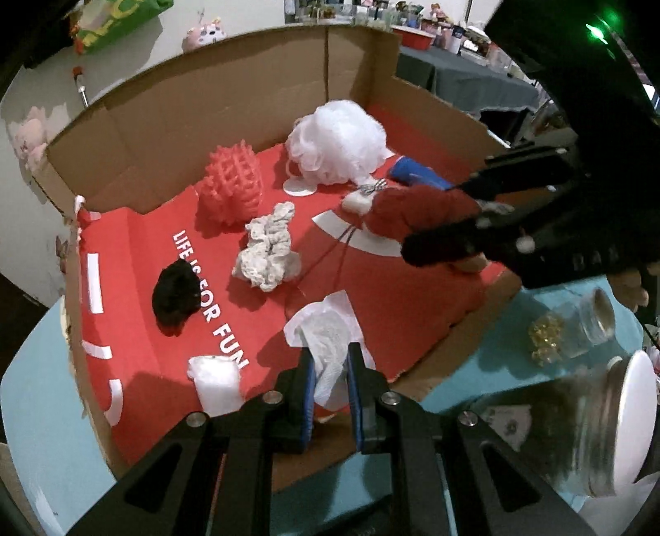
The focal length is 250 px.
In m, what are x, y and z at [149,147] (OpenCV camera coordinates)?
(-0.161, -0.123, 0.156)

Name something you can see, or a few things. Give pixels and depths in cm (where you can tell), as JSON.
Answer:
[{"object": "teal desk", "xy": [37, 412]}, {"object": "white tissue", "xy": [326, 351], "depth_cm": 11.6}]

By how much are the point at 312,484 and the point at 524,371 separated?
0.590ft

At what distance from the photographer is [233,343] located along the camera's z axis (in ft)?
0.508

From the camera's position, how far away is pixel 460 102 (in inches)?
23.04

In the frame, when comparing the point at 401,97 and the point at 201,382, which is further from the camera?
the point at 401,97

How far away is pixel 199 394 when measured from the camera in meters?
0.121

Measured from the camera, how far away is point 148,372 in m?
0.124

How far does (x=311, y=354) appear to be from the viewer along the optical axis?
0.364 ft

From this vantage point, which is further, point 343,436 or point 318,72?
point 318,72

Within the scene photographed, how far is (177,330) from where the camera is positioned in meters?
0.155

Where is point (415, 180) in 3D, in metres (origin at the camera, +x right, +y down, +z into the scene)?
(0.081, -0.101, 0.217)

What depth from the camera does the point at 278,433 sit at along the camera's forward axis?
68 millimetres

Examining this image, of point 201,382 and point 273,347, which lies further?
point 273,347

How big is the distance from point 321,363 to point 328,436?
1.66 inches

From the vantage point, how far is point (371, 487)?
0.120 m

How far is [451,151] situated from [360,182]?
11.3 centimetres

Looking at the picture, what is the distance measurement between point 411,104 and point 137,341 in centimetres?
33.5
